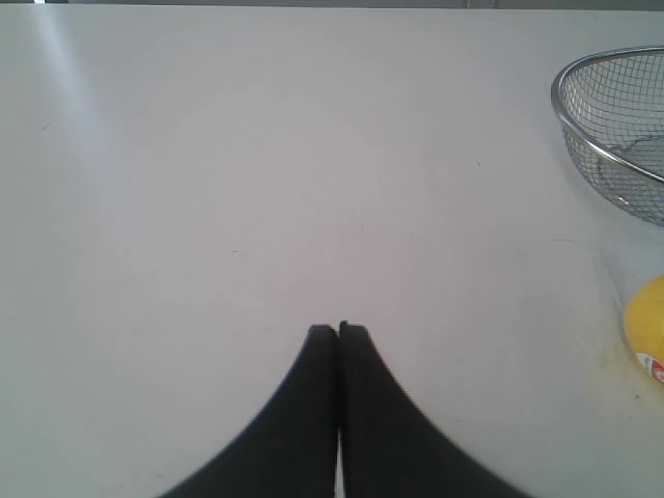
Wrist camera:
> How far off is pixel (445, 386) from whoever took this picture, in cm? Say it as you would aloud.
Twenty-six centimetres
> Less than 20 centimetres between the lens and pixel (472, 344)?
No
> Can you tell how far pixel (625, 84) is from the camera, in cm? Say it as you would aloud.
Forty-two centimetres
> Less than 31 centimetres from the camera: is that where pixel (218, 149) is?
No
